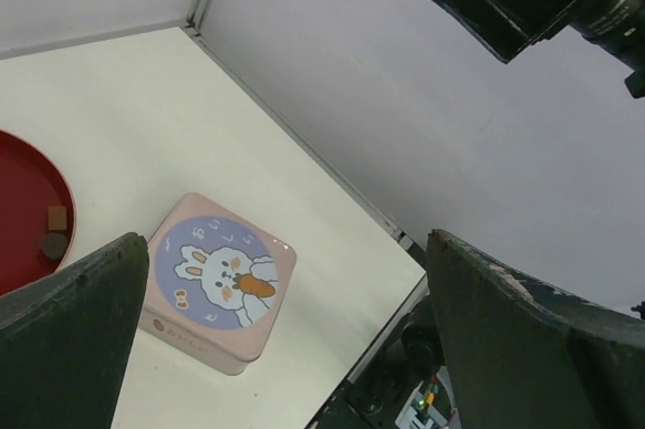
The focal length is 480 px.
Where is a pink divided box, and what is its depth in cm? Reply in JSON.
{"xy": [220, 262], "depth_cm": 61.3}
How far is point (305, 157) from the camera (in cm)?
91.5
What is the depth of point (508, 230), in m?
0.844
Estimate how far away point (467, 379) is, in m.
0.114
